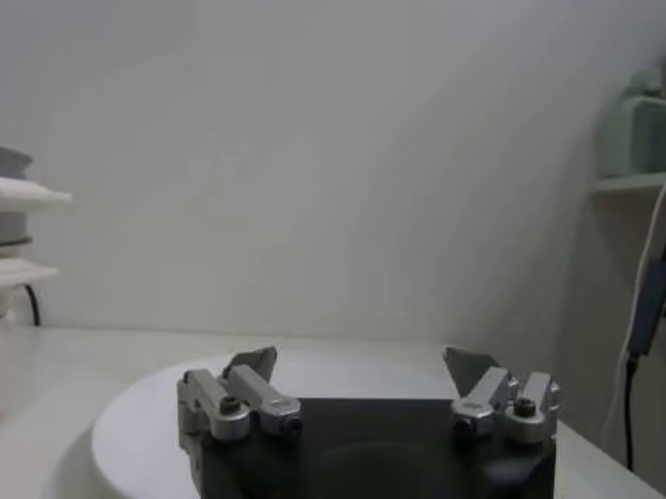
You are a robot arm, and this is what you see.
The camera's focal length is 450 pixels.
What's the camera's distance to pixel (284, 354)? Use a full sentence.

Looking through the camera, pixel (284, 354) is about 23.0 inches away.

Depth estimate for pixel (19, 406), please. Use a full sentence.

The z-distance from the camera to pixel (19, 406) is 15.9 inches.

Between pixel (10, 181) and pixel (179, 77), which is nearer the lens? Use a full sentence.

Looking at pixel (179, 77) and pixel (10, 181), the camera sits closer to pixel (10, 181).

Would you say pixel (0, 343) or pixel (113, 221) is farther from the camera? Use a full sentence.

Between pixel (113, 221) and pixel (0, 343), the one that lies farther from the camera is pixel (113, 221).

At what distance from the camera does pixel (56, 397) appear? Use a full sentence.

The estimated depth of pixel (56, 397) from the camera is 16.7 inches.

